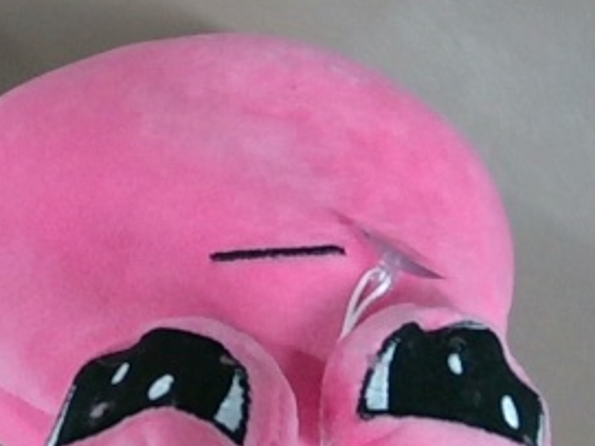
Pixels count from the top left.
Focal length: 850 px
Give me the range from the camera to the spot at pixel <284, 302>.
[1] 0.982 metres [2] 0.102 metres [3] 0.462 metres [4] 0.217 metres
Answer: 4
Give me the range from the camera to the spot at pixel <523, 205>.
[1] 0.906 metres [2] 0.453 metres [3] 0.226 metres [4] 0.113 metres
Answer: 2
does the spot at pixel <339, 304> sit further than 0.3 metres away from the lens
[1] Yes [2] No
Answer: 2
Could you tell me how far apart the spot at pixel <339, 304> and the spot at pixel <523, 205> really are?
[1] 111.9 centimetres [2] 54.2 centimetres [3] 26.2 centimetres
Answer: 3
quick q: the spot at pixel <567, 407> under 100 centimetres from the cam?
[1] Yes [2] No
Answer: 1
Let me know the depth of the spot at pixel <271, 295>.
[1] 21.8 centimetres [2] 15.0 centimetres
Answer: 1
